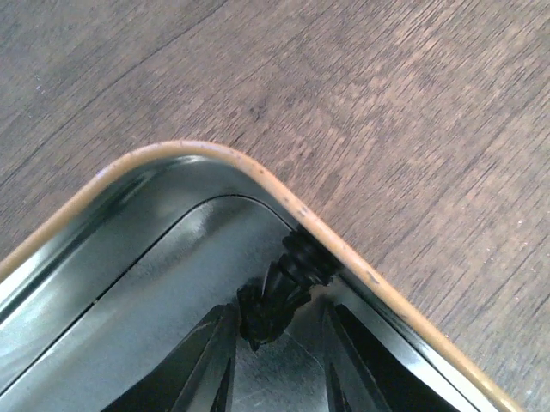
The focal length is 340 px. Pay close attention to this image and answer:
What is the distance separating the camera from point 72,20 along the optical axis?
12.0 cm

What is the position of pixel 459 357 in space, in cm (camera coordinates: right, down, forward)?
(5.4, 4.4, 9.7)

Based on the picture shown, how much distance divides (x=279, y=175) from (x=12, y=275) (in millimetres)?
92

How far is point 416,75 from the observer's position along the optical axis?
115 mm

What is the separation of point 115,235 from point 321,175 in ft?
0.23

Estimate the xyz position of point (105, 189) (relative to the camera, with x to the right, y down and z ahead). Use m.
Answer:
(-0.055, -0.005, 0.108)

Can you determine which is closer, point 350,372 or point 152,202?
point 350,372

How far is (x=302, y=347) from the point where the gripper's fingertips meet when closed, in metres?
0.01

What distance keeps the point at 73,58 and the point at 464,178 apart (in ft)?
0.46

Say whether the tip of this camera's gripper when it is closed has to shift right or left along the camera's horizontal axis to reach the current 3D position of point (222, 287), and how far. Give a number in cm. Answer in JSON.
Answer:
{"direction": "left", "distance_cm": 1.7}

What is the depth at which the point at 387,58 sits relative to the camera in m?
0.12

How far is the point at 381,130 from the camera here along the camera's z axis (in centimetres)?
11.2

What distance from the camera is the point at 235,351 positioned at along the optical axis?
0.07 meters

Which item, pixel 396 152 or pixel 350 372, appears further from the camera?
pixel 396 152

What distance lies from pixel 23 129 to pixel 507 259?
0.547 ft

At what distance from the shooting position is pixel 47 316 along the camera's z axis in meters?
0.10

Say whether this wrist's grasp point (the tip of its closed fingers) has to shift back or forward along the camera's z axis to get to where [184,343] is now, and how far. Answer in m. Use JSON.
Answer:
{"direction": "back", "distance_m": 0.029}

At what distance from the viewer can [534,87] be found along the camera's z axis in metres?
0.11

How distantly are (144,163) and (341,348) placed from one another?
8.2 cm

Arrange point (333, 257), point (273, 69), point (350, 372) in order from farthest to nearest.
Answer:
point (273, 69), point (333, 257), point (350, 372)

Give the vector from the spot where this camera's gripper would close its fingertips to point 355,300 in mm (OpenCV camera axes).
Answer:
(23, -6, 6)

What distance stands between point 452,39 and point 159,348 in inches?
5.60

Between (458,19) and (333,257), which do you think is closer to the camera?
(333,257)

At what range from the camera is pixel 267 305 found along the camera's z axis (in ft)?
0.31

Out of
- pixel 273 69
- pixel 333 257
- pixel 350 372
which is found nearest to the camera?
pixel 350 372

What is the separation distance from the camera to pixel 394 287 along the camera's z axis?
10.5cm

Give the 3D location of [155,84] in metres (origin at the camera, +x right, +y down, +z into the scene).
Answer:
(-0.041, -0.042, 0.116)
